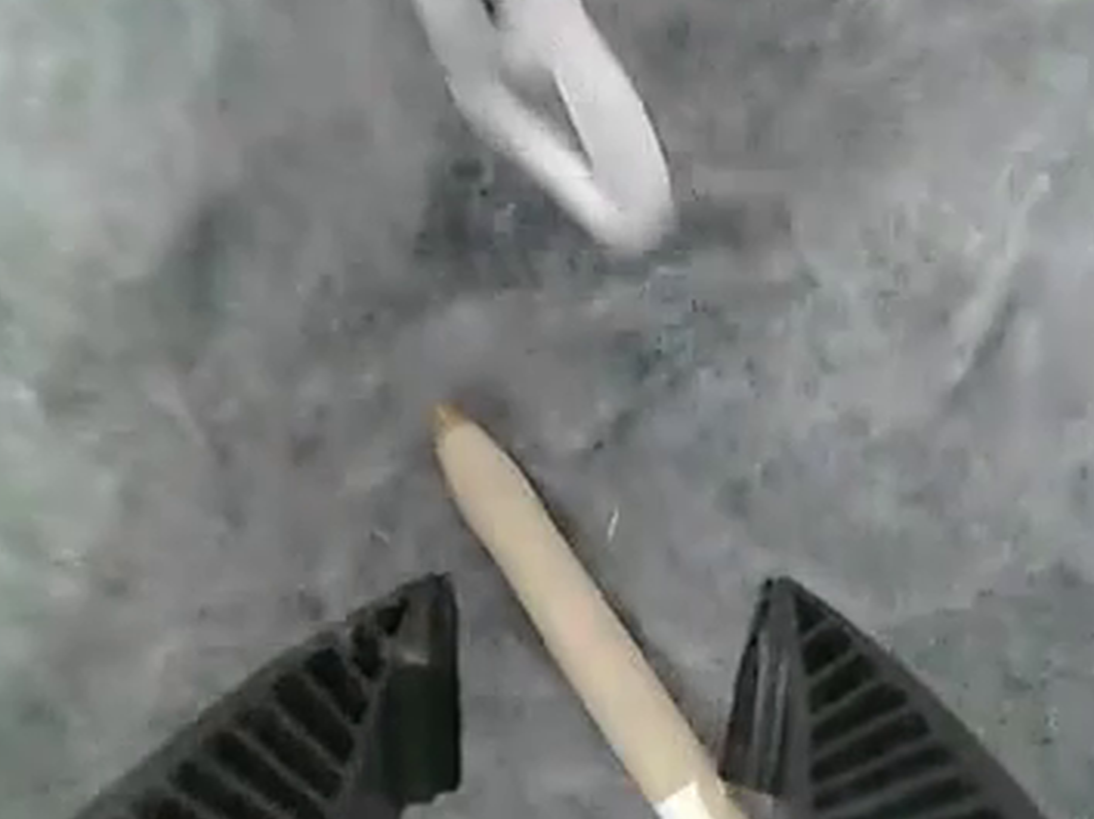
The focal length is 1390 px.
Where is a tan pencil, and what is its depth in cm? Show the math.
Position in the image: (539, 573)
Edges: (585, 710), (650, 668)
Size in pixels = √((650 − 585)² + (710 − 668)²) = 77 px
True size ≈ 1.1 cm
Depth = focal length × true size ÷ size in pixels = 1390 × 1.1 ÷ 77 = 19.9 cm
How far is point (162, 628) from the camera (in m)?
0.218
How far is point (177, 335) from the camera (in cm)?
22.4
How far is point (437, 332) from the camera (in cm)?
22.0
